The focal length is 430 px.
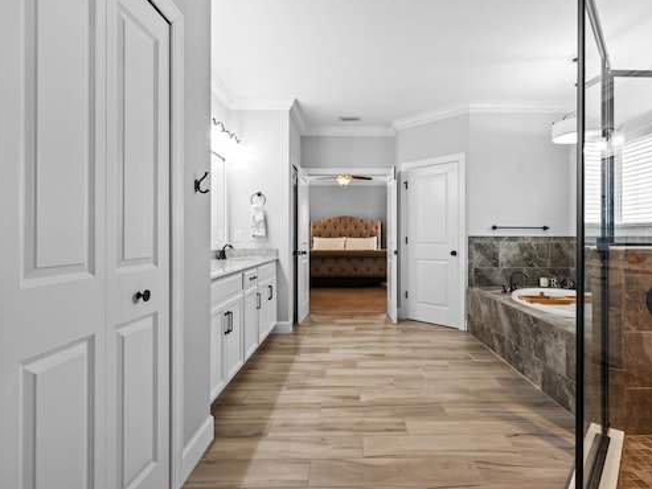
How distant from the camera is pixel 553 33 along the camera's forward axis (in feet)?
9.56

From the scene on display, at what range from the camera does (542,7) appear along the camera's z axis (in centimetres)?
257

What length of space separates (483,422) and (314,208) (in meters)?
7.96

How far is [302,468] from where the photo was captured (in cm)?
194

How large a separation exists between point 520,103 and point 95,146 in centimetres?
442

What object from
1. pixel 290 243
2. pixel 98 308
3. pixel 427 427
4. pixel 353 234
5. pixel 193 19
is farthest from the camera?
pixel 353 234

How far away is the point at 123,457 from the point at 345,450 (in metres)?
1.04

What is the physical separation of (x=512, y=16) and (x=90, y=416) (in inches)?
122

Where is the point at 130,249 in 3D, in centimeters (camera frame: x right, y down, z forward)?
(-63, 1, 143)

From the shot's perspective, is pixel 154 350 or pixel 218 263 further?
pixel 218 263

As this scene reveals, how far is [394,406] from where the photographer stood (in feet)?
8.45

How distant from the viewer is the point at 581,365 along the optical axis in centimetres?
156

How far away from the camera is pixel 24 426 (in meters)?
1.01

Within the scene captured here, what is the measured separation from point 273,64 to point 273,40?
0.44 metres

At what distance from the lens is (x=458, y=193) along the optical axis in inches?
184

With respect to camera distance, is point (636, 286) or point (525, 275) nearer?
point (636, 286)

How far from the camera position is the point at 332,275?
8.41 meters

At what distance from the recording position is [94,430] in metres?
1.26

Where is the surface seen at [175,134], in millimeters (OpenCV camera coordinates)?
(-590, -437, 1724)

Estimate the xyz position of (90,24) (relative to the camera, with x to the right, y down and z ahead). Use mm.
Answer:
(-646, -609, 1213)

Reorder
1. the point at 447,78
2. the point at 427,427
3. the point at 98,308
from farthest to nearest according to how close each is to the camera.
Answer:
the point at 447,78 > the point at 427,427 > the point at 98,308

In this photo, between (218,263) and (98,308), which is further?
(218,263)

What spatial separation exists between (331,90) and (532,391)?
3.13m
